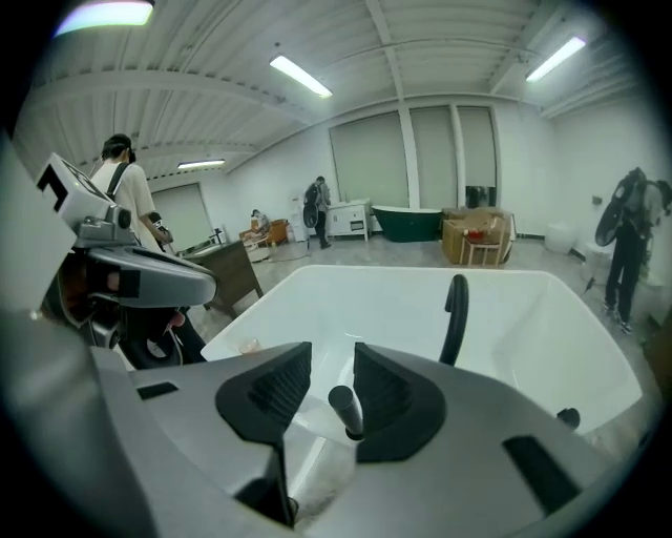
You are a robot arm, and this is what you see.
- Work out how far the spot at [226, 179] is from the spot at [394, 334]. (Unit: centimeters)
- around 659 centimetres
- How far off is the green tub @ [404, 223] from the spot at [202, 256], in centimeters?
- around 284 centimetres
- Which sits closer to the camera, the spot at [386, 214] or the spot at [219, 183], in this frame?
- the spot at [386, 214]
- Tell me if the green tub @ [404, 223] is nearer to the camera than 400 centimetres. (Y/N)
- Y
- What's the spatial distance between the spot at [433, 144] and the spot at [219, 183], in centimeters?
- around 627 centimetres
